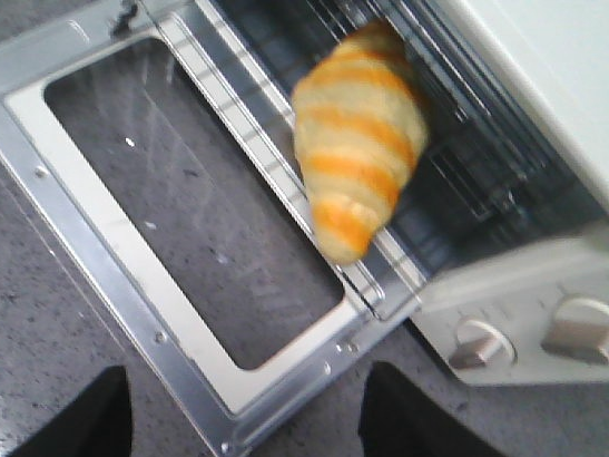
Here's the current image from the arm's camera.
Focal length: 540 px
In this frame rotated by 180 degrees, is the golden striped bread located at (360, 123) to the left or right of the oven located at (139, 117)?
Left.
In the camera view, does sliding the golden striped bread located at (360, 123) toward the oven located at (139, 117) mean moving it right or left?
Left.
